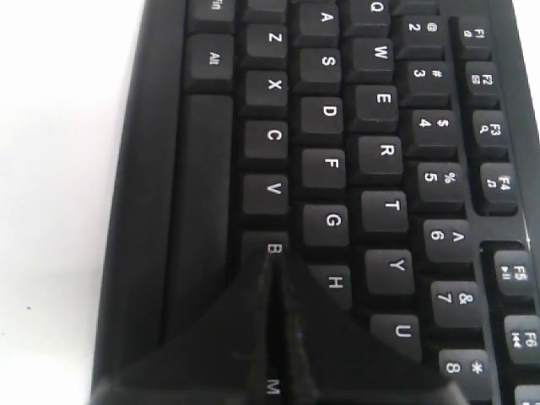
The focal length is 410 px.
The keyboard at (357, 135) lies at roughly 6 inches from the camera.
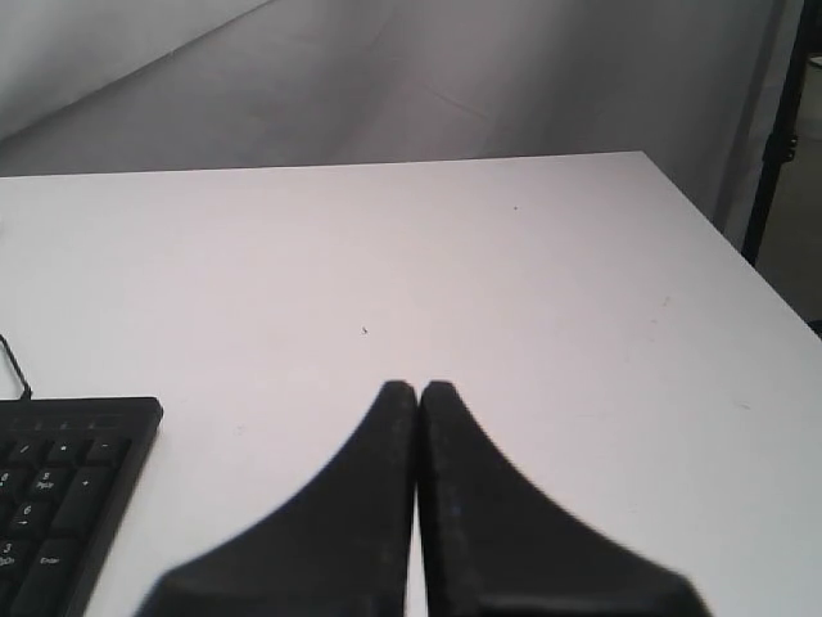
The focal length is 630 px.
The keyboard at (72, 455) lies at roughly 13 inches from the camera.
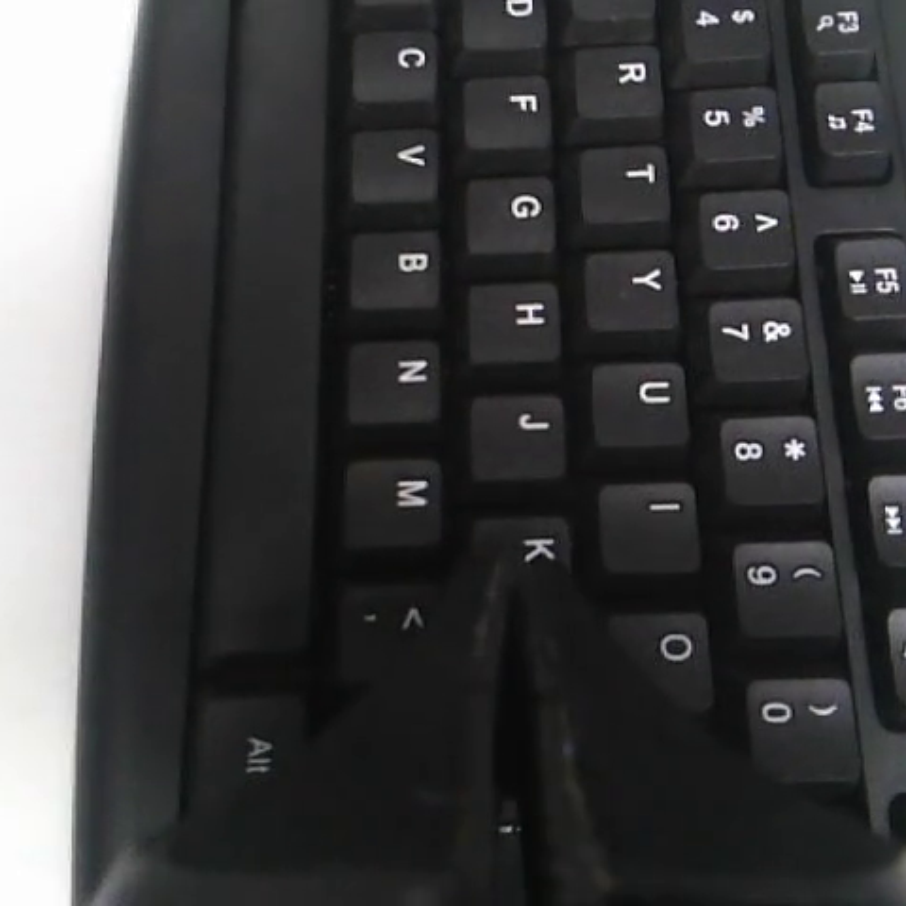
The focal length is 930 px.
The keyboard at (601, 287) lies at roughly 6 inches from the camera.
